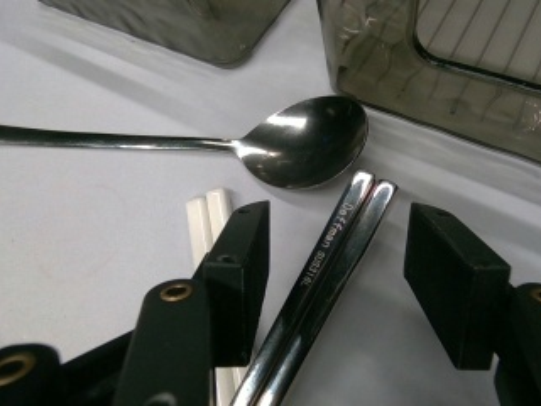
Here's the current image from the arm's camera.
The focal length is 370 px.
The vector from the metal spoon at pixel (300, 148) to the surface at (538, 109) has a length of 0.07m.
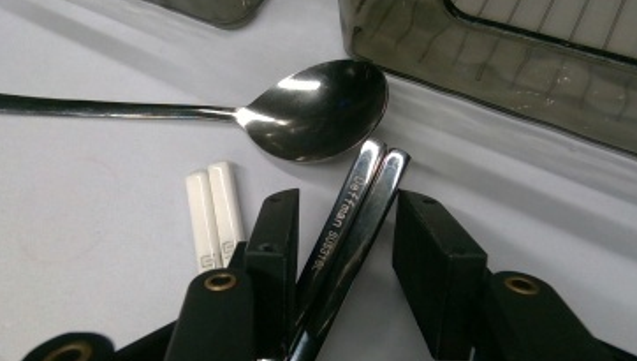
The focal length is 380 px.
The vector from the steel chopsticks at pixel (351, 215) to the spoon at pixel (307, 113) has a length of 0.04m.
